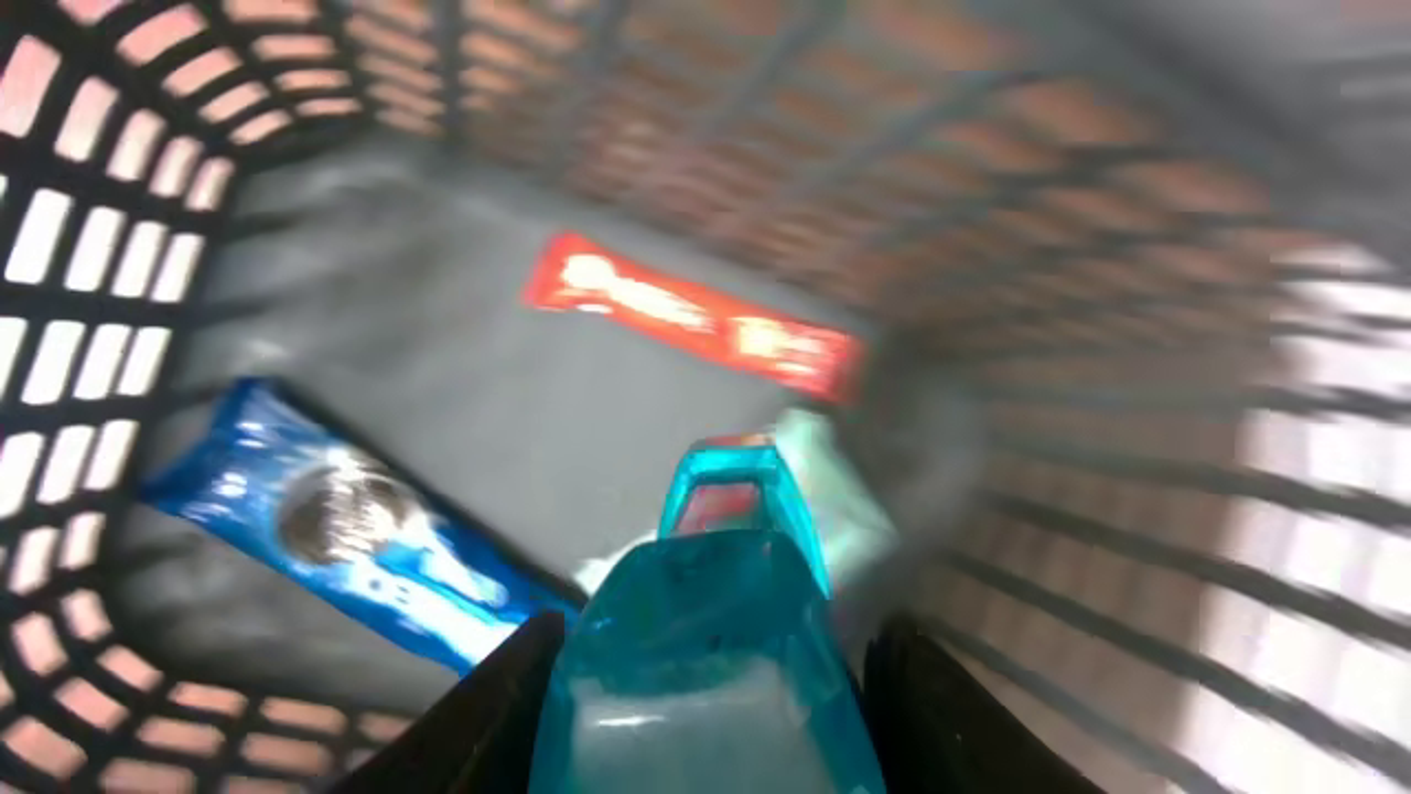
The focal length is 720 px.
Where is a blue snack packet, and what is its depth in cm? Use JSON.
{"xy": [276, 486], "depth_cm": 27.4}
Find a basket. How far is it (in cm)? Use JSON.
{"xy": [1065, 190], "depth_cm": 17.7}
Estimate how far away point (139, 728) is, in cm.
24.2
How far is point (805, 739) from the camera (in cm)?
7.0
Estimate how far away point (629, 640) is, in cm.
7.9
